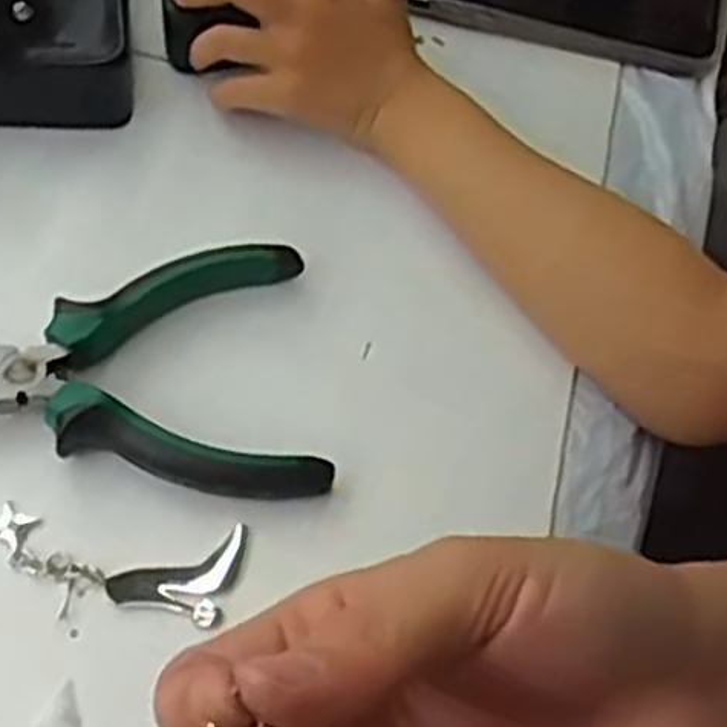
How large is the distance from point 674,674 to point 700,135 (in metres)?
0.29

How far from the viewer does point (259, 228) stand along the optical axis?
0.41 metres

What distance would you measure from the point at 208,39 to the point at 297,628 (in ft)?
0.88

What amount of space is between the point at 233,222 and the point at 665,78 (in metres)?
0.20

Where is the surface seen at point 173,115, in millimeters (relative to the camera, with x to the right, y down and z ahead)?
(-77, -100, 437)

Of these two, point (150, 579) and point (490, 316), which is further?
point (490, 316)

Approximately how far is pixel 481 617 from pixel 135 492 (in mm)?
169

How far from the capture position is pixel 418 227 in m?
0.41

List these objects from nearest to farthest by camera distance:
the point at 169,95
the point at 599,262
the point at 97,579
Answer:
the point at 97,579, the point at 599,262, the point at 169,95

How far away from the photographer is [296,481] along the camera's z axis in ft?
1.15

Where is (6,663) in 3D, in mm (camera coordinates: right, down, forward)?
(-105, 89, 316)

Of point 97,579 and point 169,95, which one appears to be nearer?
point 97,579

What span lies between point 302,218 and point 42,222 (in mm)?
100

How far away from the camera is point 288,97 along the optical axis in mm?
416

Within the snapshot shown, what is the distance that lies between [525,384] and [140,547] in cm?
14.3

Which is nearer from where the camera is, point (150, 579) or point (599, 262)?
point (150, 579)

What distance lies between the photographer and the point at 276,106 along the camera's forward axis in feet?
1.38

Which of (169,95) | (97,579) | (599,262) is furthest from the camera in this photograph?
(169,95)

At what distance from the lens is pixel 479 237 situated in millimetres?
402

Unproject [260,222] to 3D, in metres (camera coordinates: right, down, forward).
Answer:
(-0.039, -0.054, 0.414)

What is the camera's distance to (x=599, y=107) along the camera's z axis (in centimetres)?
46.8

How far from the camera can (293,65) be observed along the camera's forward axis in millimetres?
412

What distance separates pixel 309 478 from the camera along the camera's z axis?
35.0 cm
